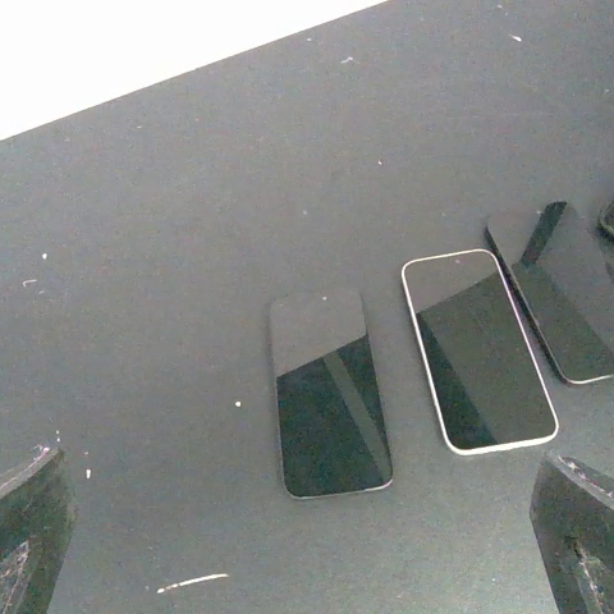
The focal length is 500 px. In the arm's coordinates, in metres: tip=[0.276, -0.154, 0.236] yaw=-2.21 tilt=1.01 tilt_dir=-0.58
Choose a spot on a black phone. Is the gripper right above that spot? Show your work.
Black phone: at (493, 403)
Spot straight below the gripper: (337, 579)
Error right in the image ≈ 0.103 m
Error up in the image ≈ 0.101 m
Image right, in the arm's axes = (cos(yaw), sin(yaw)) = (cos(-2.21), sin(-2.21)) = (-0.597, -0.803)
Image up, in the arm's axes = (-sin(yaw), cos(yaw)) = (0.803, -0.597)
Move = error right × image right + error up × image up = 0.103 × (-0.597, -0.803) + 0.101 × (0.803, -0.597) = (0.020, -0.143) m
Target = tip + move = (0.276, -0.154) + (0.020, -0.143) = (0.296, -0.297) m
Length of the move = √(0.020² + (-0.143)²) = 0.144 m
Lined up (within 0.02 m)? 0.144 ≥ 0.02, so no
